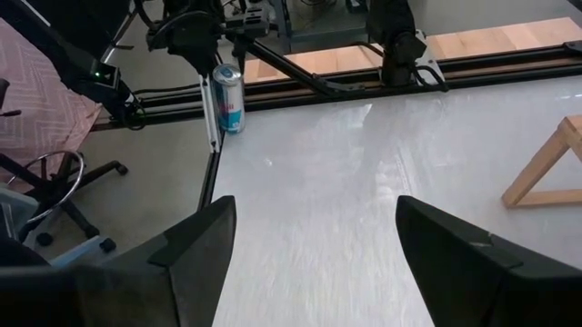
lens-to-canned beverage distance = 50.3 centimeters.
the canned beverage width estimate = 4.9 centimeters.
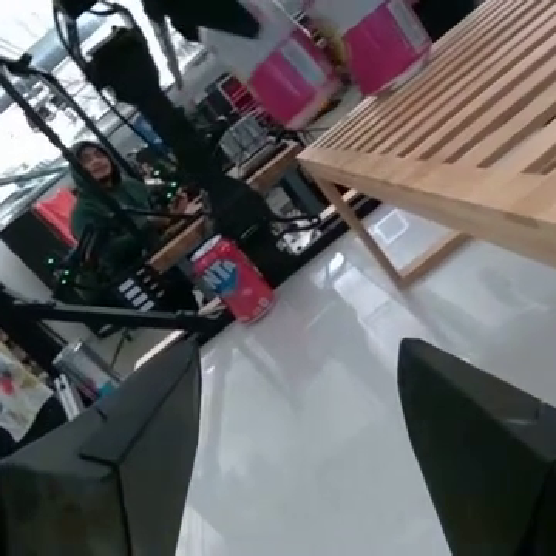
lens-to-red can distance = 69.5 centimeters.
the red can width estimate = 6.6 centimeters.
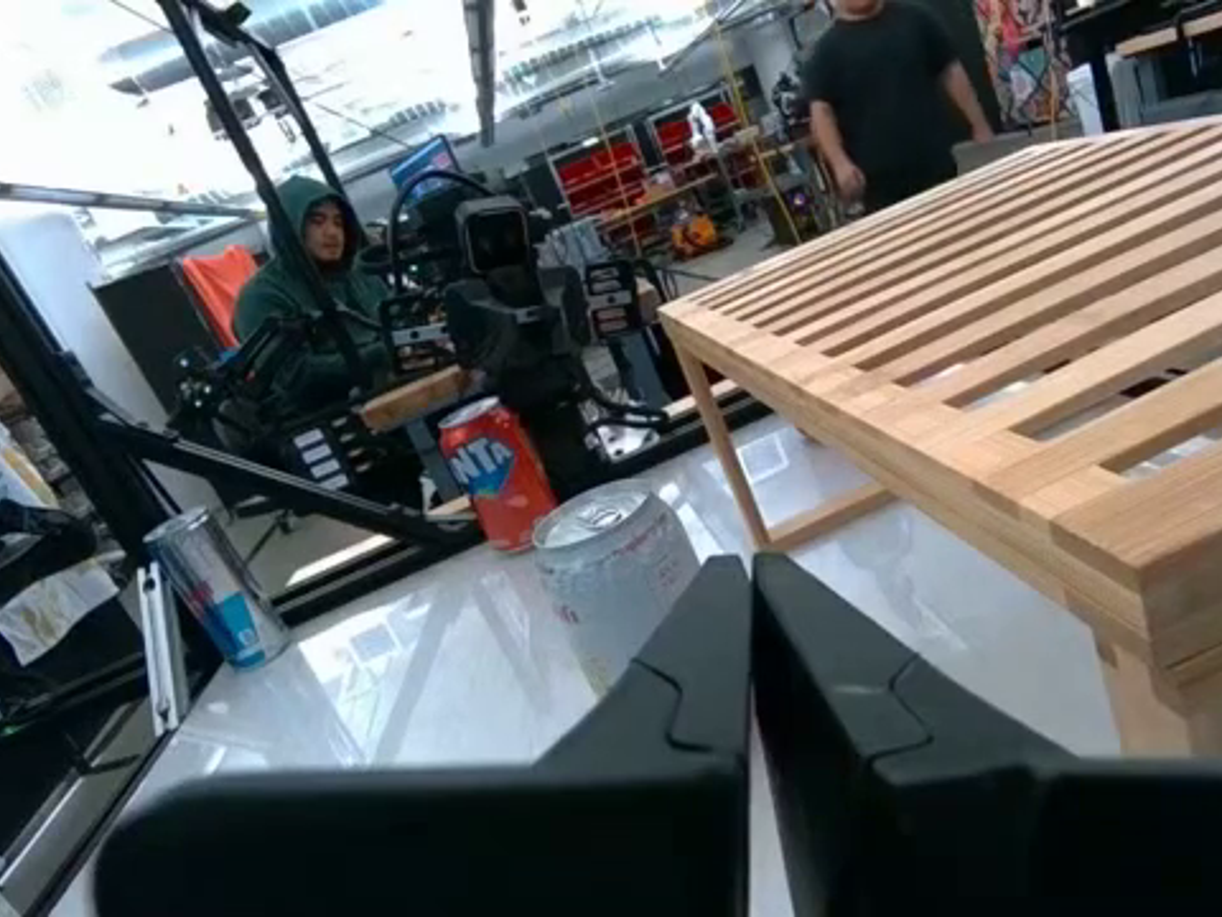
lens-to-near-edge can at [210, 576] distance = 68.5 centimeters.
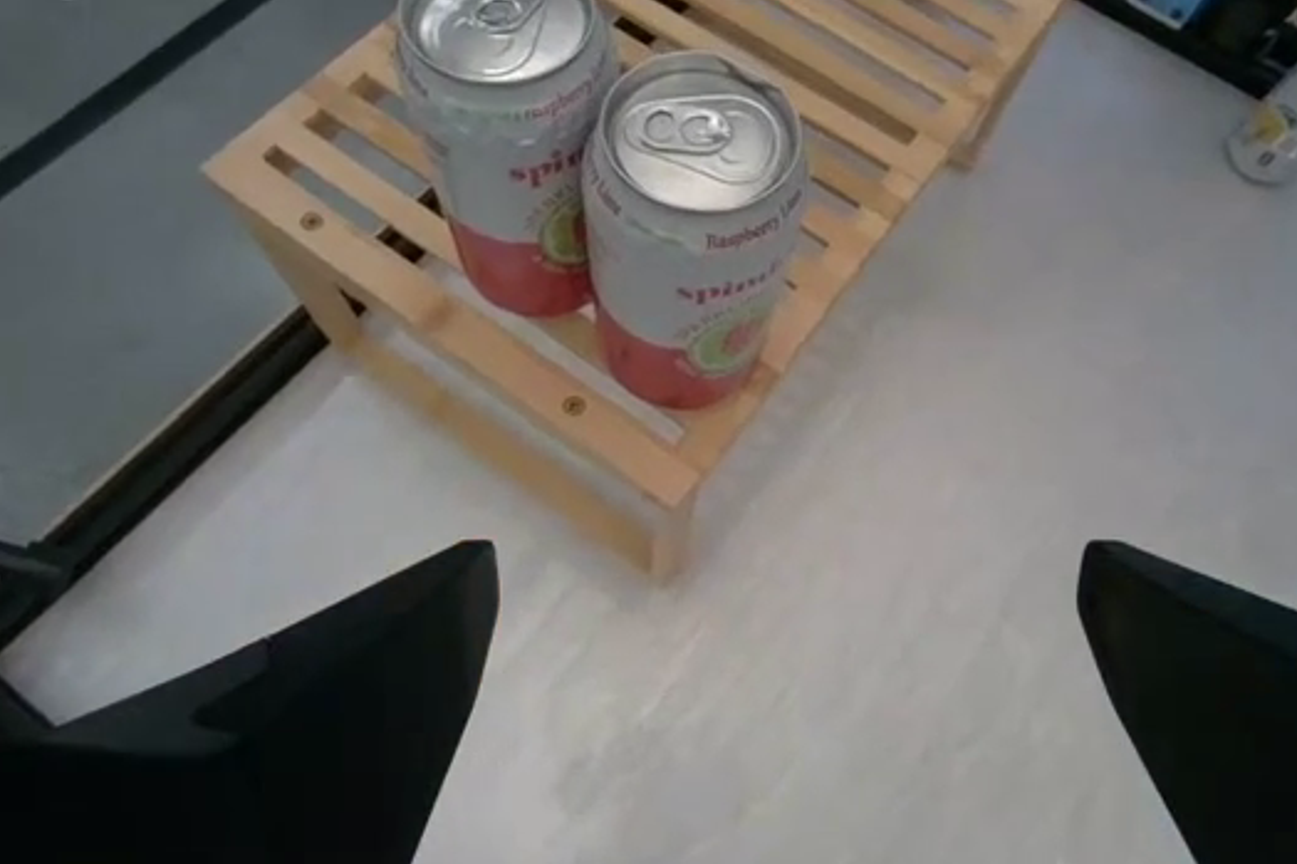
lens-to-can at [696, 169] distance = 20.9 centimeters.
